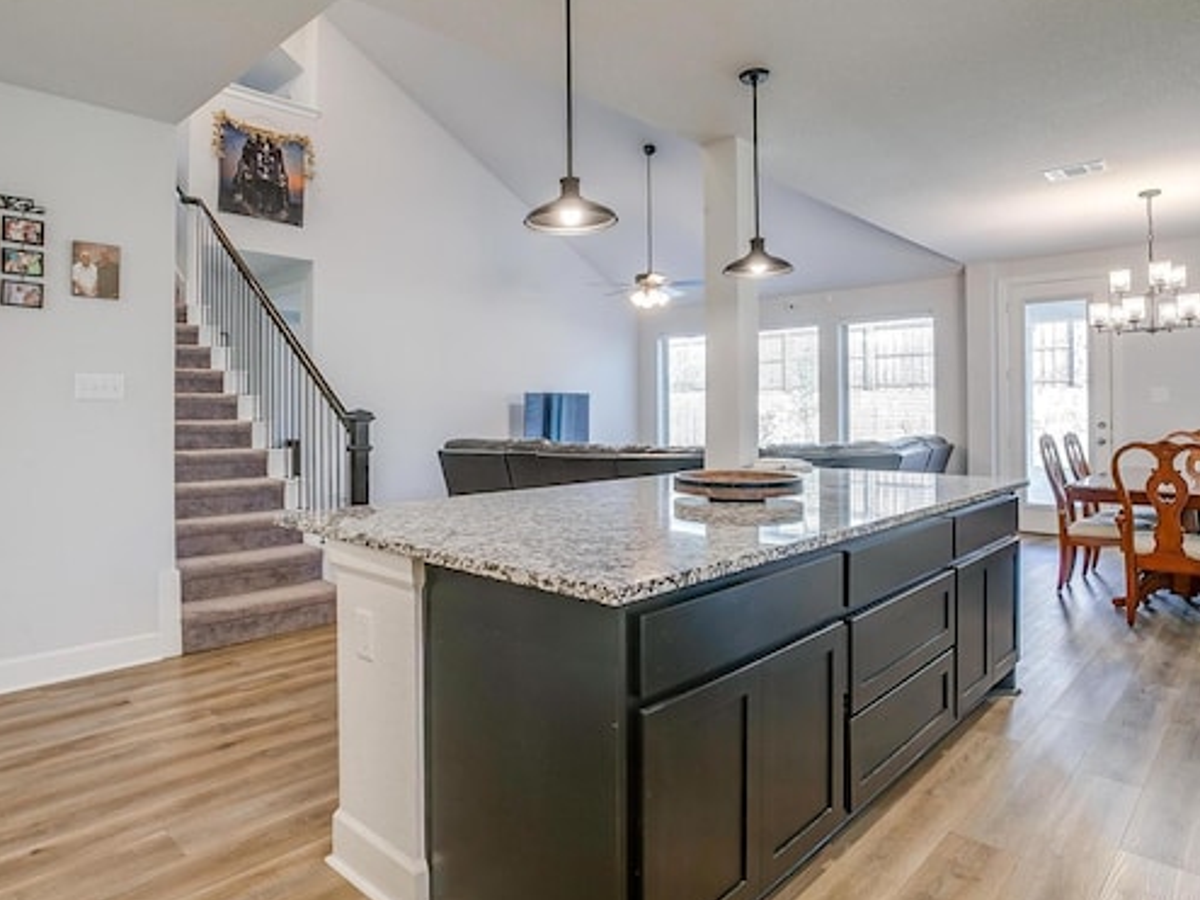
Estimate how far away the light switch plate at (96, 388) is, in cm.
334.2
